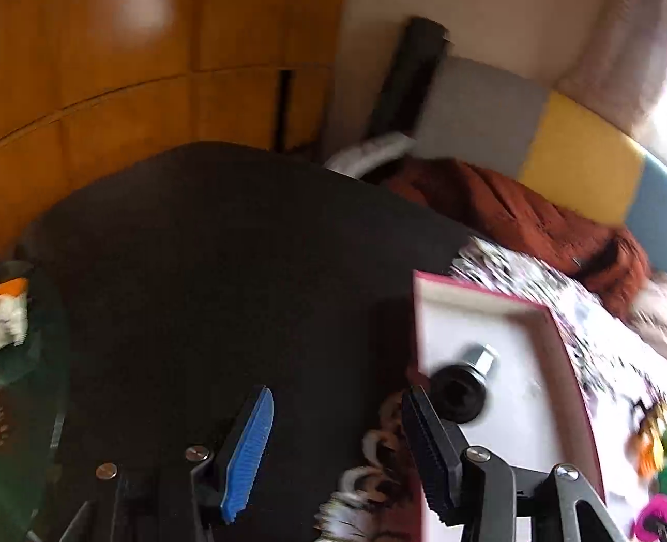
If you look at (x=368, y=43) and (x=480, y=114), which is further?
(x=368, y=43)

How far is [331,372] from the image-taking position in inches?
10.35

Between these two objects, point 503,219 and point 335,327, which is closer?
point 335,327

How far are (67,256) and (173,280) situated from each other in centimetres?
20.0

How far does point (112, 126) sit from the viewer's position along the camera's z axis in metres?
0.558

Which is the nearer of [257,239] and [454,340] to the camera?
[454,340]

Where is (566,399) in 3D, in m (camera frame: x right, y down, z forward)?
(0.250, 0.128, 0.251)

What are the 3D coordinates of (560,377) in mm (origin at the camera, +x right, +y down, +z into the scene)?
(254, 111, 273)

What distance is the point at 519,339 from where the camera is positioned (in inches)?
12.60

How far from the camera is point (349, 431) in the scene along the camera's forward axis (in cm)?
22.2

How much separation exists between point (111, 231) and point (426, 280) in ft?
1.413

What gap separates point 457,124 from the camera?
89.6 cm

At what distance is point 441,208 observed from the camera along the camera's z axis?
2.492 feet

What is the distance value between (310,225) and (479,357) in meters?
0.284

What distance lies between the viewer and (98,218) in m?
0.403

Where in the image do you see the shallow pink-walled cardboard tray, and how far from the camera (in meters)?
(473, 293), 0.341 meters

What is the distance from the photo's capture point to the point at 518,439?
0.222 meters

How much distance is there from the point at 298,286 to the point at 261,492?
21.3 centimetres
